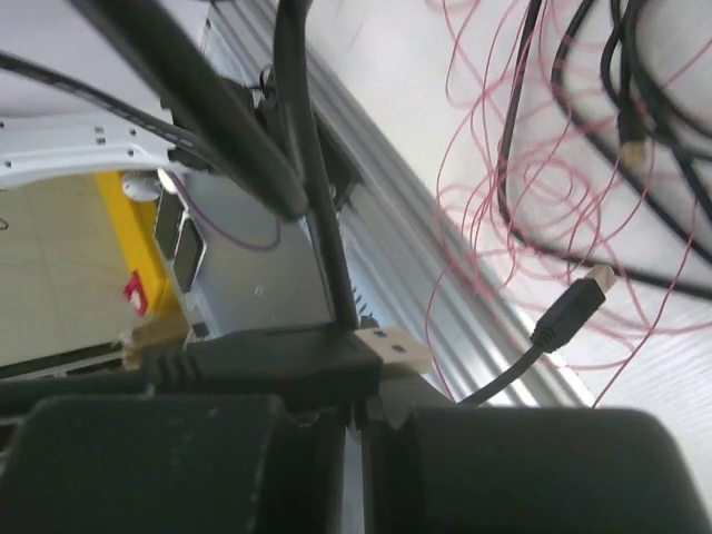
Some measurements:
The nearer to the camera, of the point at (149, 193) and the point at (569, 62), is the point at (569, 62).
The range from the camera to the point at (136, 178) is 106.7 centimetres.
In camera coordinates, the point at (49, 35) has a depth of 54.6 centimetres.
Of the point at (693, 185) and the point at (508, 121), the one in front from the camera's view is the point at (693, 185).
